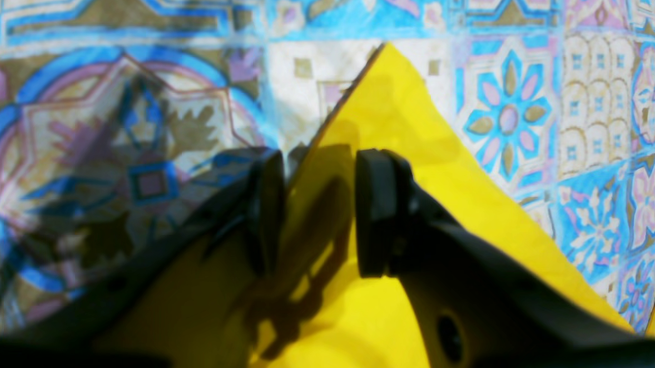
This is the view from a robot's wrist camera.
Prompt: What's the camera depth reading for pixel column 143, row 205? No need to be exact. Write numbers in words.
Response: ten centimetres

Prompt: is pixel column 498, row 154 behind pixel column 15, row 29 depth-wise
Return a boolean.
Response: true

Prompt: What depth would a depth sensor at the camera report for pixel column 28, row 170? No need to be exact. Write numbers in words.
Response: nine centimetres

